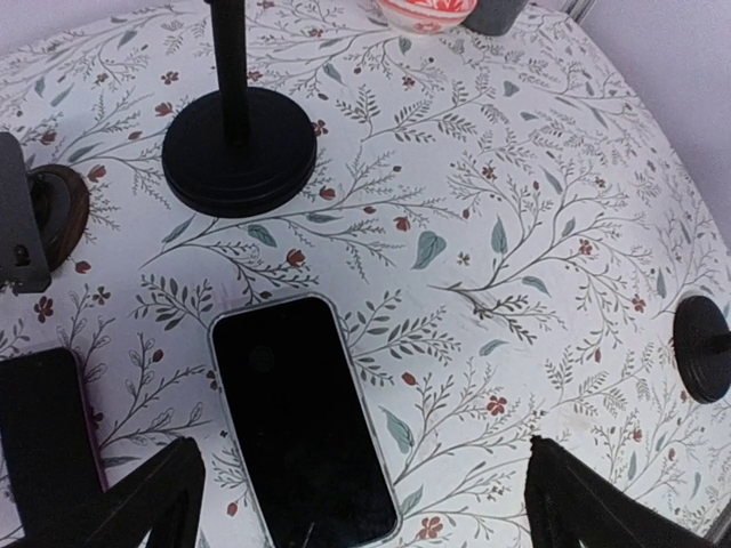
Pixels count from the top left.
### In this photo, which way must the dark phone at pixel (311, 457) travel vertically to reach the black gooseneck phone stand at pixel (240, 147): up or down?
A. up
B. down
A.

### Which sideways direction should the gripper take to line up with the black gooseneck phone stand at pixel (240, 147)?
A. left
B. right
A.

### is the robot hand on the right or left of the dark phone at pixel (311, 457) in this shot?
A. right
B. left
A.

